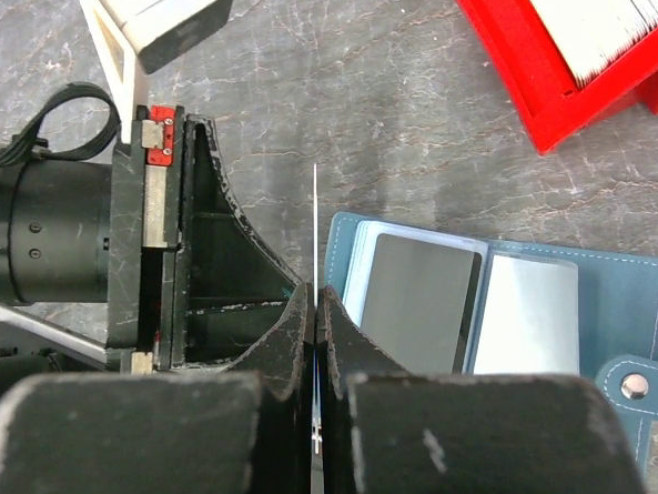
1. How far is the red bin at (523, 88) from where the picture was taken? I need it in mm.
194
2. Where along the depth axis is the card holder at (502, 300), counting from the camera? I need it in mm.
212
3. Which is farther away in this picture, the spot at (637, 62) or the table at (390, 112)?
table at (390, 112)
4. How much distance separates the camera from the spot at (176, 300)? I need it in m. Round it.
0.17
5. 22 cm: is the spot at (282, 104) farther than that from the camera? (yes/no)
yes
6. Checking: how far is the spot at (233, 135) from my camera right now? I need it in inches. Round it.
12
